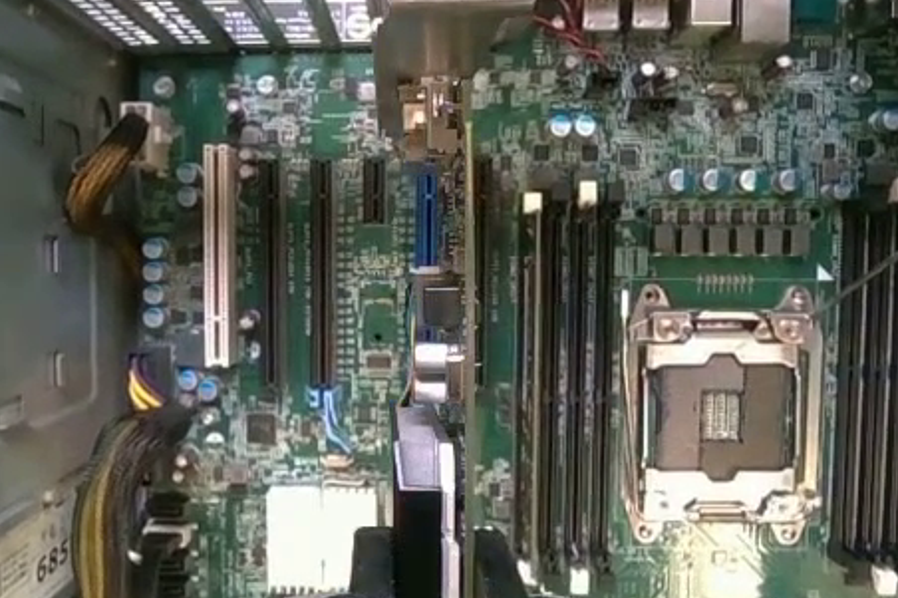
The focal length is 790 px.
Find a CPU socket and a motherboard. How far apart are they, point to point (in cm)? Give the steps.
CPU socket: pixel (724, 384), depth ≈ 30.4 cm
Motherboard: pixel (716, 239), depth ≈ 29.6 cm
Offset across the image ≈ 5.6 cm
Depth offset = 30.4 - 29.6 = 0.8 cm
Straight-line distance = √(offset across the image² + depth offset²) = √(5.6² + 0.8²) = 5.7 cm
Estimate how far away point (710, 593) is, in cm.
31.0
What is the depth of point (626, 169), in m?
0.302
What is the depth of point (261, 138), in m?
0.308
